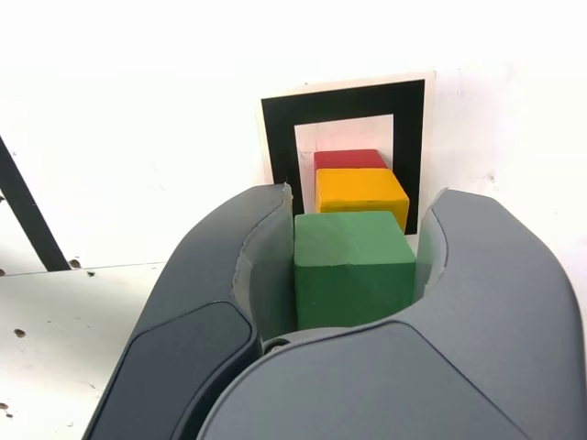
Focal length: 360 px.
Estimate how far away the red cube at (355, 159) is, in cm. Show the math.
Real span: about 4.1 cm
Endpoints: (313, 161), (382, 158)
Span in the image = sqrt((382 - 313)^2 + (161 - 158)^2) = 69 px
Distance from the camera = focal length * real span / span in the image = 360 * 4.1 / 69 = 21.4 cm
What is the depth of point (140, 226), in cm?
25.9
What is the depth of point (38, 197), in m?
0.249
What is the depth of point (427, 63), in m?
0.204
